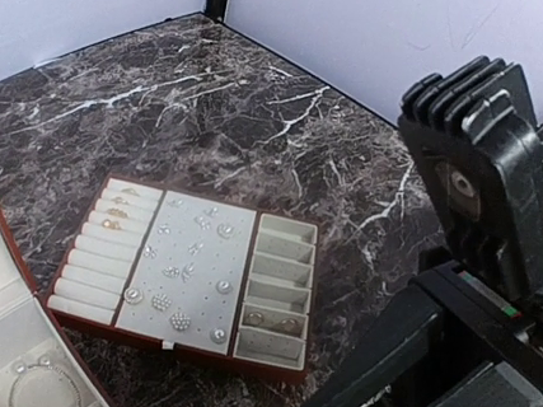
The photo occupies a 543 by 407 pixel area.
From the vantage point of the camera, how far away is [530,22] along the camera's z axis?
1.508 ft

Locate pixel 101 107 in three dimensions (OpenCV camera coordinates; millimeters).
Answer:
(-213, -119, 507)

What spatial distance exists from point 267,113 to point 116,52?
0.836ft

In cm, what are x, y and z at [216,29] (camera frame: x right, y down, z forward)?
(-9.6, -29.3, 69.8)

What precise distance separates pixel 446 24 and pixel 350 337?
1.462 feet

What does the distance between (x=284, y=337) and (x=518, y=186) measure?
28.0cm

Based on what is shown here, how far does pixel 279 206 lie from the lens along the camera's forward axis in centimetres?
45.0

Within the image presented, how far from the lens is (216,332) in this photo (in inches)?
12.39

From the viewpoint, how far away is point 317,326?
0.363 meters

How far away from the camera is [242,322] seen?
1.076 feet

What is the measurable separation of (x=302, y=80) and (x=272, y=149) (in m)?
0.175

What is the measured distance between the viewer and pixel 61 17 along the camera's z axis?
1.841 feet

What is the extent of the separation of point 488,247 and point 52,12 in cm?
65.4

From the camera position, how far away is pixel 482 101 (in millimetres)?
72

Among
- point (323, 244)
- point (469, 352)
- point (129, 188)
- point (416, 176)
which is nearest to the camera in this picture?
point (469, 352)

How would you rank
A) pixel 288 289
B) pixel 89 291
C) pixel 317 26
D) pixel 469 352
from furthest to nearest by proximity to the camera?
pixel 317 26, pixel 288 289, pixel 89 291, pixel 469 352

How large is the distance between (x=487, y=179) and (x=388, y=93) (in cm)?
62.7

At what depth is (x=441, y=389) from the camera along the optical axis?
0.465ft

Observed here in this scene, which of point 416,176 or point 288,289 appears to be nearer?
point 288,289

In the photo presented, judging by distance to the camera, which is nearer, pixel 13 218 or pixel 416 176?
pixel 13 218

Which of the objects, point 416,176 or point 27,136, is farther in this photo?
point 416,176

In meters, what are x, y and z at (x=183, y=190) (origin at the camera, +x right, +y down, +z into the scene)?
(-0.083, -0.013, 0.410)

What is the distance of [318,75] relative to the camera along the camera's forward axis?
73.4 cm
